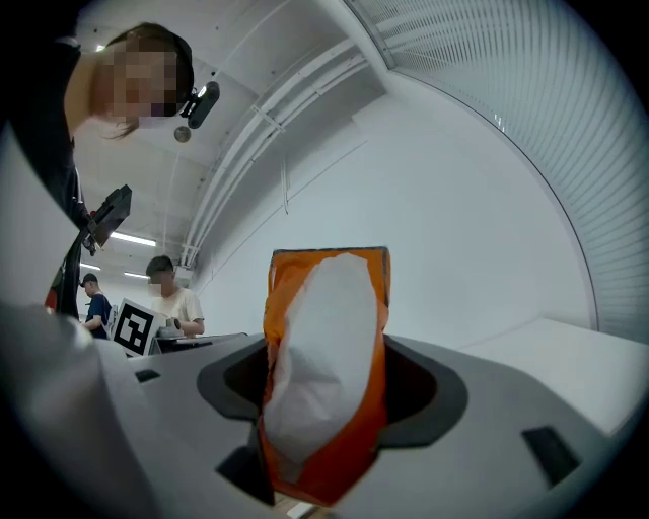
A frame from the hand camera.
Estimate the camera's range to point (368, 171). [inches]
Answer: 41.2 in.
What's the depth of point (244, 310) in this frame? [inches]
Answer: 69.9 in.
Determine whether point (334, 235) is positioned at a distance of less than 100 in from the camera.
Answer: Yep.
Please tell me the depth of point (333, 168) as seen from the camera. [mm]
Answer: 1280 mm.
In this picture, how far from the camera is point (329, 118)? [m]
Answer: 1.504 m.
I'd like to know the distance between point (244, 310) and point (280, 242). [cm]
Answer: 104.2 cm.
